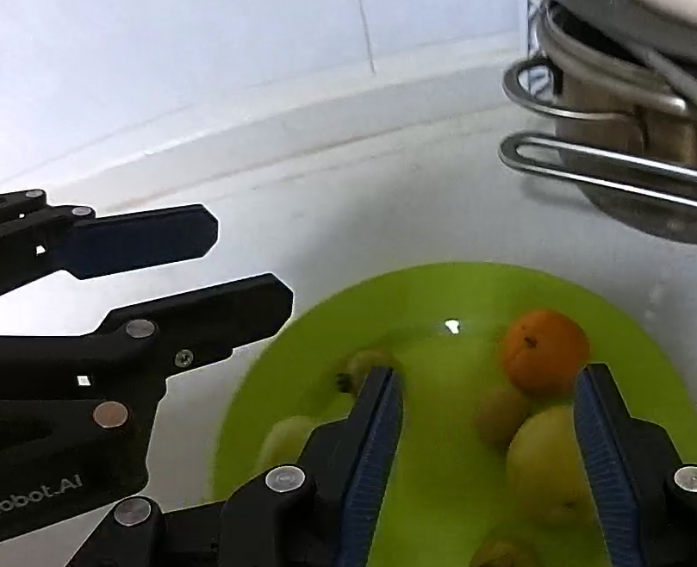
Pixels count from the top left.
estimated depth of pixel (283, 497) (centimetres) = 7.9
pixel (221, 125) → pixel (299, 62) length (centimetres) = 7.9
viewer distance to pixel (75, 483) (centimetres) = 8.2
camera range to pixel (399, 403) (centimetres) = 11.5
